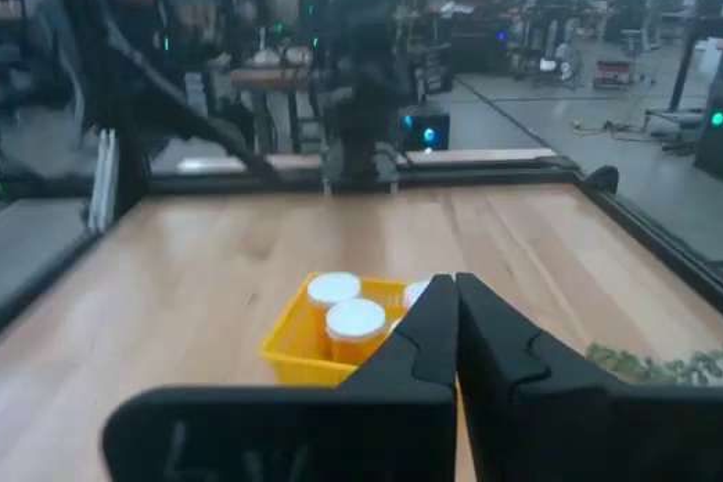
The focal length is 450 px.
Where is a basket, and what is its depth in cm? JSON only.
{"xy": [294, 335], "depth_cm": 36.8}
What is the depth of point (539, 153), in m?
0.876
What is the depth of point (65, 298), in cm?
48.1
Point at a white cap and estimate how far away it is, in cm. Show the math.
Location: (356, 316)
Opposite edges: (327, 319), (384, 319)
Apparent span = 384 - 327 = 57 px
Actual span ≈ 4.3 cm
Distance from the camera = focal length × actual span / apparent span = 450 × 4.3 / 57 = 33.9 cm
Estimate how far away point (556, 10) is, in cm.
430.9
